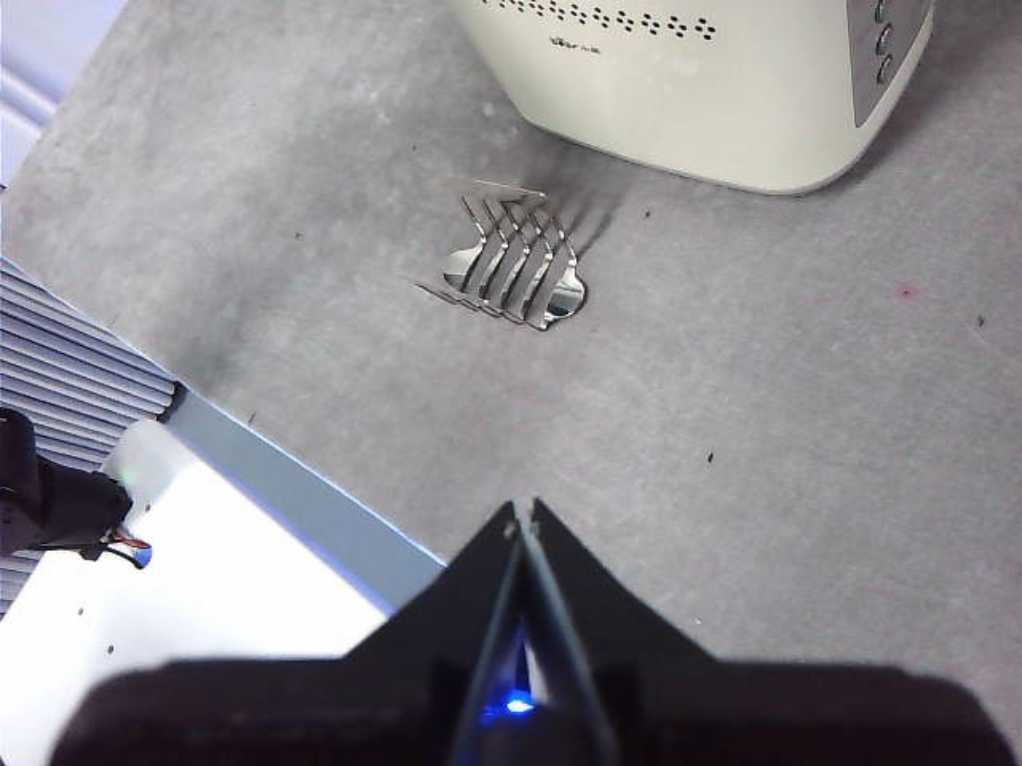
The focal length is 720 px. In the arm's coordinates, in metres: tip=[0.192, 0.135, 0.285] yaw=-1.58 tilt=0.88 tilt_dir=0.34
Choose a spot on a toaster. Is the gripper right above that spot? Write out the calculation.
Toaster: at (746, 94)
Where the gripper would land: (735, 664)
Error right in the picture ≈ 0.048 m
Error up in the picture ≈ 0.242 m
Picture right, in the arm's axes = (cos(yaw), sin(yaw)) = (cos(-1.58), sin(-1.58)) = (-0.009, -1.000)
Picture up, in the arm's axes = (-sin(yaw), cos(yaw)) = (1.000, -0.009)
Move = error right × picture right + error up × picture up = 0.048 × (-0.009, -1.000) + 0.242 × (1.000, -0.009) = (0.242, -0.050) m
Goal = tip + move = (0.192, 0.135) + (0.242, -0.050) = (0.434, 0.085) m
Length of the move = √(0.242² + (-0.050)²) = 0.247 m
Lined up (within 0.02 m)? 0.247 ≥ 0.02, so no
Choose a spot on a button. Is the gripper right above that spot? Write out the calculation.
Button: at (888, 31)
Where the gripper would land: (735, 664)
Error right in the picture ≈ 0.115 m
Error up in the picture ≈ 0.269 m
Picture right, in the arm's axes = (cos(yaw), sin(yaw)) = (cos(-1.58), sin(-1.58)) = (-0.009, -1.000)
Picture up, in the arm's axes = (-sin(yaw), cos(yaw)) = (1.000, -0.009)
Move = error right × picture right + error up × picture up = 0.115 × (-0.009, -1.000) + 0.269 × (1.000, -0.009) = (0.268, -0.117) m
Goal = tip + move = (0.192, 0.135) + (0.268, -0.117) = (0.460, 0.018) m
Length of the move = √(0.268² + (-0.117)²) = 0.292 m
Lined up (within 0.02 m)? 0.292 ≥ 0.02, so no
